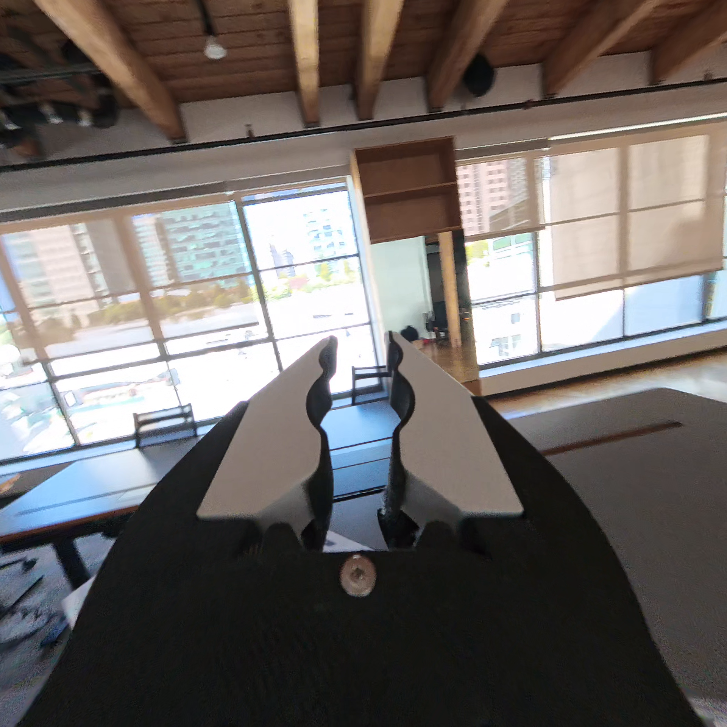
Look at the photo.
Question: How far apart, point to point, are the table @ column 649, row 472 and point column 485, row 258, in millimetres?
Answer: About 3632 millimetres.

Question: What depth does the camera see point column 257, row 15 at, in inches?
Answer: 81.1 inches or so.

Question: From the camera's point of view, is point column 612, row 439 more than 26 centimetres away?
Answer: yes

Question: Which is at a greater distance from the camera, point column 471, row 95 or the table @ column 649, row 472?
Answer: I think point column 471, row 95.

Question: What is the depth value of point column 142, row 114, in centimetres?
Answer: I'd say 269.9 centimetres.

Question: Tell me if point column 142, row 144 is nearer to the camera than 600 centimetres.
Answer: yes

